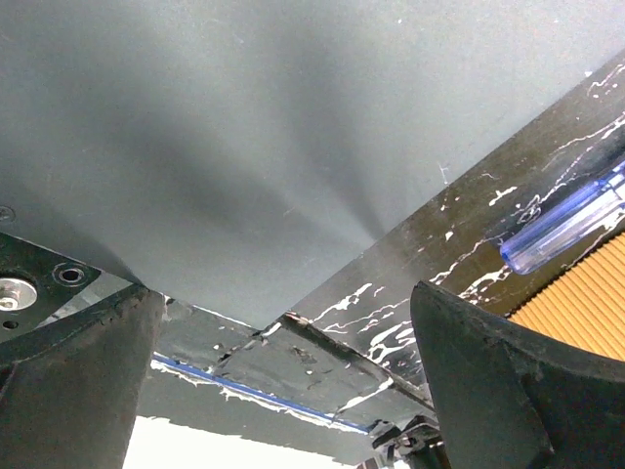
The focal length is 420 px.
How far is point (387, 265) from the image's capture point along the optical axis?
244 millimetres

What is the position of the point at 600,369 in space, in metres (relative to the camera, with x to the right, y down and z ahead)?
(0.050, 0.024, 0.075)

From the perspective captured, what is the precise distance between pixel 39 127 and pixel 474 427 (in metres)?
0.118

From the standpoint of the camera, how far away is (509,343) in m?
0.091

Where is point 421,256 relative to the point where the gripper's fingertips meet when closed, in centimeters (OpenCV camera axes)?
(7.3, -0.6, 10.0)

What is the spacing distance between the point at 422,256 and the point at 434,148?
0.131 meters

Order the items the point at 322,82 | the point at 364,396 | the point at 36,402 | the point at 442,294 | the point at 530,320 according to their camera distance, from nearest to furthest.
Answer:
1. the point at 36,402
2. the point at 322,82
3. the point at 442,294
4. the point at 530,320
5. the point at 364,396

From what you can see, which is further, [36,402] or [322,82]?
[322,82]

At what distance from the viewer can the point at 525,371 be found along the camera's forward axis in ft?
0.261

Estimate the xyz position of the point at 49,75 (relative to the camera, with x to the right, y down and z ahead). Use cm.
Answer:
(-5.1, -3.1, 7.9)

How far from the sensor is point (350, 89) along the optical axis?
0.343 feet

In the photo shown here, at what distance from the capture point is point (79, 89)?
83 millimetres

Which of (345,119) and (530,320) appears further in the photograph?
(530,320)

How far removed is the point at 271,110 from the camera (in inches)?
3.99

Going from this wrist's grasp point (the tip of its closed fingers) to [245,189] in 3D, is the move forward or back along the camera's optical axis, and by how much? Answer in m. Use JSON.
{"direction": "back", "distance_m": 0.035}

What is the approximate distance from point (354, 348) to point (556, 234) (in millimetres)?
147

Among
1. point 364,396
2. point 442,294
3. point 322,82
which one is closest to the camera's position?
point 322,82

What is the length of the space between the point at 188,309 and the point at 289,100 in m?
0.150

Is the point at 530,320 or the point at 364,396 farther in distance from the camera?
the point at 364,396

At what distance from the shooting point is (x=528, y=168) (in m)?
0.224

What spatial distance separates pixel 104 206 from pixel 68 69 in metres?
0.035

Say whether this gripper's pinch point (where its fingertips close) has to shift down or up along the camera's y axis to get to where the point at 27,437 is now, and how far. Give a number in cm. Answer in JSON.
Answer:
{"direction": "down", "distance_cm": 1.7}

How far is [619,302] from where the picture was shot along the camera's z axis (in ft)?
0.962

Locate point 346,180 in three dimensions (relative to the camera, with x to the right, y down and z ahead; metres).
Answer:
(0.010, -0.016, 0.124)

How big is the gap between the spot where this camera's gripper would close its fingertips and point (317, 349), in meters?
0.158

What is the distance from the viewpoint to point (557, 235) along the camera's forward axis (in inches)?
9.93
